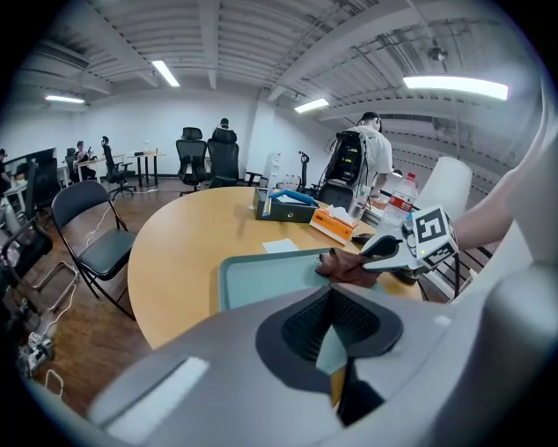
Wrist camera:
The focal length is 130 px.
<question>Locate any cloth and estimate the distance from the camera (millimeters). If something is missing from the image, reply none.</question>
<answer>(345,266), 246 millimeters</answer>
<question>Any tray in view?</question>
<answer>yep</answer>
